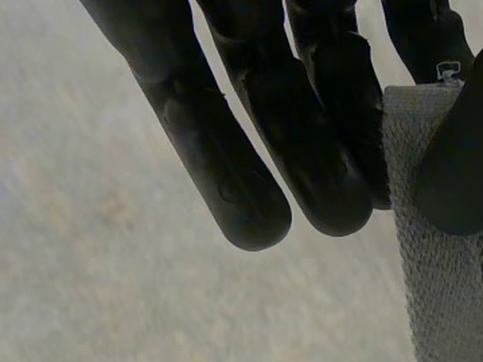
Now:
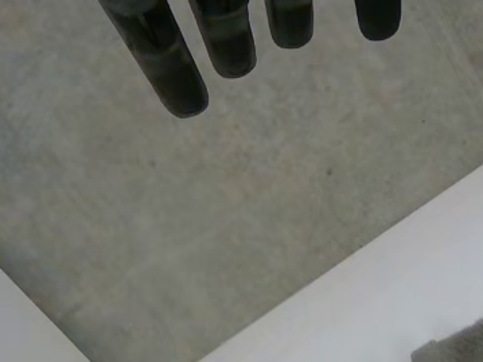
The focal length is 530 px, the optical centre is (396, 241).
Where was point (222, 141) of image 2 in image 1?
out of view
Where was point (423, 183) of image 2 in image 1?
out of view
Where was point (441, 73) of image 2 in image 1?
[379, 304]
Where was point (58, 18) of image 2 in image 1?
[36, 265]
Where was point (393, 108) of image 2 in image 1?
[336, 335]
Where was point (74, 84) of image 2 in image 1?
[42, 321]
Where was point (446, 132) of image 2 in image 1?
[382, 354]
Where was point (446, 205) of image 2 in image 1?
out of view
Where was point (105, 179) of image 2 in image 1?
out of view
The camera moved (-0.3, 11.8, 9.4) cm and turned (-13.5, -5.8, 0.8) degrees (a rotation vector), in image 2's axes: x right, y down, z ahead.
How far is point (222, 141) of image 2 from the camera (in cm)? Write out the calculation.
In image 1: out of view, so can't triangulate
Depth ≈ 60.3 cm
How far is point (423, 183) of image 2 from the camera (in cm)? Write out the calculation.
In image 1: out of view, so can't triangulate
Depth ≈ 66.5 cm
